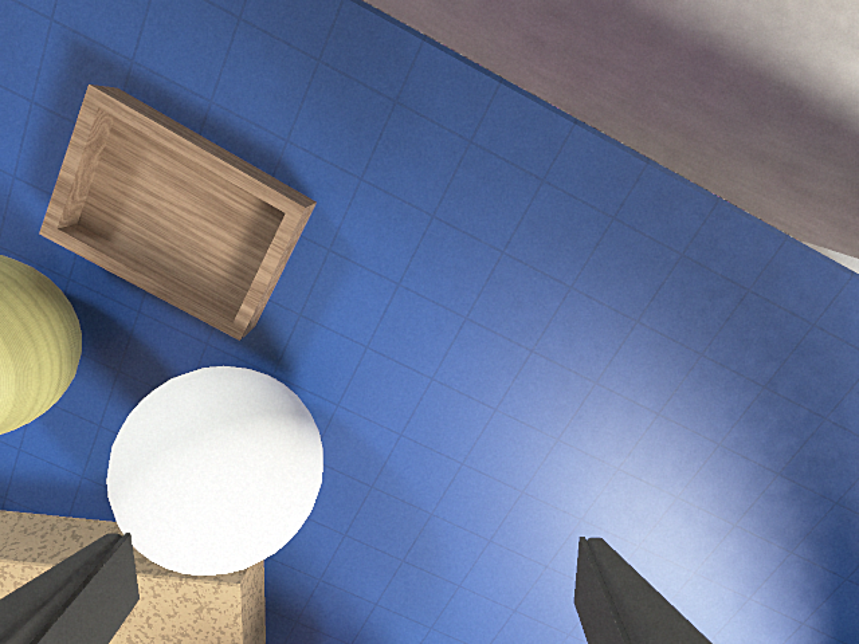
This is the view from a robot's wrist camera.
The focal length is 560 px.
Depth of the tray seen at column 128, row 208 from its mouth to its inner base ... 11 mm
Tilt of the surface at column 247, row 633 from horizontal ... 88 deg
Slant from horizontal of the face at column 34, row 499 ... 0 deg
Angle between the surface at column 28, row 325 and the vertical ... 13 deg
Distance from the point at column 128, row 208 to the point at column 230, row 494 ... 114 mm
